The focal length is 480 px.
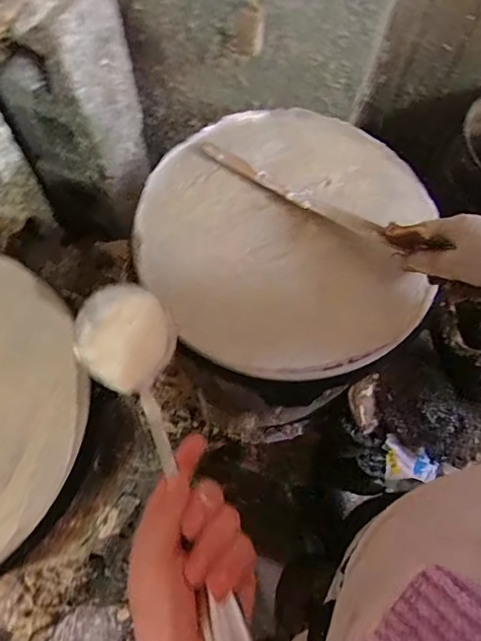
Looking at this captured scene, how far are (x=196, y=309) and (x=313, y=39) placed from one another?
2.161 feet

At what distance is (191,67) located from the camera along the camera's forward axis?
1.098 m

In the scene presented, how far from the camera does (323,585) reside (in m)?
1.156

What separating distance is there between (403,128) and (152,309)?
3.499 ft

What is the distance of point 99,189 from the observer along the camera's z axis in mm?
1187

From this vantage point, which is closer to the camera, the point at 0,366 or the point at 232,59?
the point at 0,366

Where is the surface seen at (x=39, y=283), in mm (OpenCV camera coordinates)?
(-238, -44, 572)

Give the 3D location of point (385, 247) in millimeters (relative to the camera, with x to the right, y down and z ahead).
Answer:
(168, -85, 561)

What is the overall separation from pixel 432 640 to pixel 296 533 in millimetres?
1091

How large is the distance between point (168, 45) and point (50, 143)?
33.8 centimetres

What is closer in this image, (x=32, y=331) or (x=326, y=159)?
(x=32, y=331)

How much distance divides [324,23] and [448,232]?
0.599 m

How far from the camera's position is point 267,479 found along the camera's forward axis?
1.228 m

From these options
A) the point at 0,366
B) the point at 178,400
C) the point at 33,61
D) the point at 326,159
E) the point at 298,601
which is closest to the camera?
the point at 0,366

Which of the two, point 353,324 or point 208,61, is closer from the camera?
point 353,324

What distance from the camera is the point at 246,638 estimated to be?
0.271 m

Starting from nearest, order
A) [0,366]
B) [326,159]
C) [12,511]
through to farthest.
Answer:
[12,511] → [0,366] → [326,159]

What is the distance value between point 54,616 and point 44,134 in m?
0.965

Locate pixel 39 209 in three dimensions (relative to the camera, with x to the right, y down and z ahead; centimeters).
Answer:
(-38.1, -21.0, 92.0)

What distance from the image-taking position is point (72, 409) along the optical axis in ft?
1.680

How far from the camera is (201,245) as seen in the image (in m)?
0.598

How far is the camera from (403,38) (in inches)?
41.36

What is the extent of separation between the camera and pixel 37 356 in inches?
21.16
